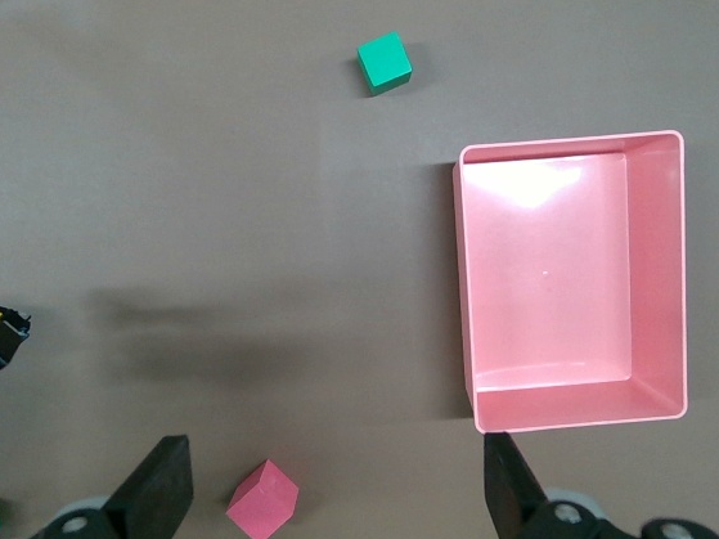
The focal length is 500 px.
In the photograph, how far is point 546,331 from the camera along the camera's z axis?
64.1 cm

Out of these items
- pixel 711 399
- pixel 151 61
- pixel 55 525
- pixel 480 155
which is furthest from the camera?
pixel 711 399

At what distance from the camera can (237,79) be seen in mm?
612

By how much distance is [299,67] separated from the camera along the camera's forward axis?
1.998 ft

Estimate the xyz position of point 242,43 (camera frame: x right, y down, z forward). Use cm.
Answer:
(-14.4, -27.8, 60.6)

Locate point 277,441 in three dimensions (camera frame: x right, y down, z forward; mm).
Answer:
(-109, 229, 669)

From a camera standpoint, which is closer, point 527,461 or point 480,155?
point 480,155

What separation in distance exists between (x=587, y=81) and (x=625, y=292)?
272 millimetres

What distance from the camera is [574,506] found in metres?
0.105

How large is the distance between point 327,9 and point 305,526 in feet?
2.212

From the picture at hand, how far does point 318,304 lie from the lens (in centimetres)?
64.5

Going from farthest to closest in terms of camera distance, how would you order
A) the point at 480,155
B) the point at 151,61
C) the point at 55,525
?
the point at 151,61
the point at 480,155
the point at 55,525

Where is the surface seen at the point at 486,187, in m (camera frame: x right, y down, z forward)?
(0.160, -0.104, 0.619)

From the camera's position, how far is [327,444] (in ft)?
2.191

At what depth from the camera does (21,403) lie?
2.192 feet

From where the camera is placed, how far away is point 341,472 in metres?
0.673

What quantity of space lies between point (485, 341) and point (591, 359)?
141 millimetres

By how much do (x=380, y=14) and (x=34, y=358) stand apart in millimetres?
625

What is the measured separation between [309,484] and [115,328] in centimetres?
32.9

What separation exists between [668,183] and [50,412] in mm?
820

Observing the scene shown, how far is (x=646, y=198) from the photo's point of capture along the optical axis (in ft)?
1.925

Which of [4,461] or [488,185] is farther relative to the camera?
[4,461]

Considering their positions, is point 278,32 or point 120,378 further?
point 120,378
